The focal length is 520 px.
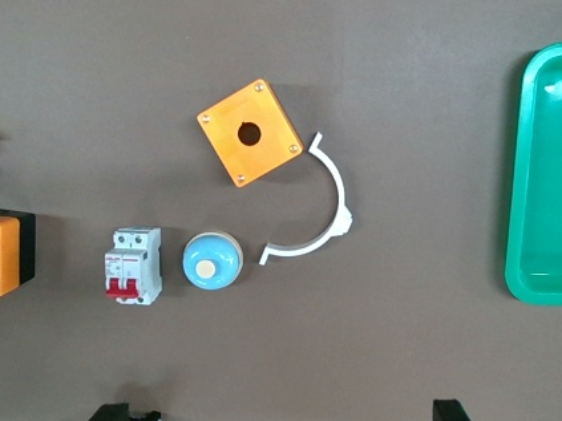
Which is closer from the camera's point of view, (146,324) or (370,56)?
(370,56)

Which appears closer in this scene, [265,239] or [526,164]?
[526,164]

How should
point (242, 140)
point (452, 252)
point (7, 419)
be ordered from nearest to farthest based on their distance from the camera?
point (242, 140) → point (452, 252) → point (7, 419)

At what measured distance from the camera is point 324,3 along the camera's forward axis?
1.694ft

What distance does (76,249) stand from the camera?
59.2cm

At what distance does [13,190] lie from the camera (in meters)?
0.59

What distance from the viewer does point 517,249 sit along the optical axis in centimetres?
51.4

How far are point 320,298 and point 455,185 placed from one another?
0.19 meters

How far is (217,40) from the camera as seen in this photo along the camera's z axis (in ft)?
1.75

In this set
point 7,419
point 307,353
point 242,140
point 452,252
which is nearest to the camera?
point 242,140

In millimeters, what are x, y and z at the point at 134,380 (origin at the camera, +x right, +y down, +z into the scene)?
(-172, 202, 615)

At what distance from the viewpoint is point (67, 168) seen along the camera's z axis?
0.57 m

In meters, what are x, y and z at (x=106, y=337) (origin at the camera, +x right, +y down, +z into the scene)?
(-0.202, 0.149, 0.608)

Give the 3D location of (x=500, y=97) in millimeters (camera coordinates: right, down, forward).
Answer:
(225, -116, 514)

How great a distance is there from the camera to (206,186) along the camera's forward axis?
1.846 ft

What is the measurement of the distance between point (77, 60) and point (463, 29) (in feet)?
1.30

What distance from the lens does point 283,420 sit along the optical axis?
605mm

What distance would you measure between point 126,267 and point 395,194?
0.935 ft

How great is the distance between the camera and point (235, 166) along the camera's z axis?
0.49m

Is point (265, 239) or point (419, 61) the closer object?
point (419, 61)

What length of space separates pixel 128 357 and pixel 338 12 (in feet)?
1.48

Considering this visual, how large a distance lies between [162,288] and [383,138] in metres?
0.30

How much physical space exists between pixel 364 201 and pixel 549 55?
229 mm
